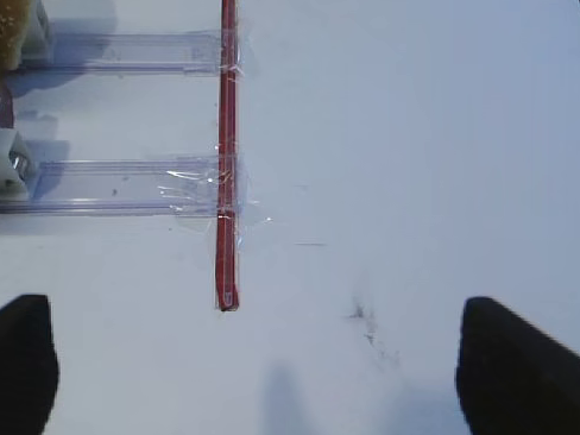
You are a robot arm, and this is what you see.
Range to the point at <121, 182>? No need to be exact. 0.32 m.
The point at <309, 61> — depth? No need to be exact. 0.38 m.
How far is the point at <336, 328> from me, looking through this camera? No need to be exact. 0.28 m.
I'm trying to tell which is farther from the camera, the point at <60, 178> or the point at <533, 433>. The point at <60, 178>.
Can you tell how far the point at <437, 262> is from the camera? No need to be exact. 0.31 m.
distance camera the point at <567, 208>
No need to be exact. 0.33 m.
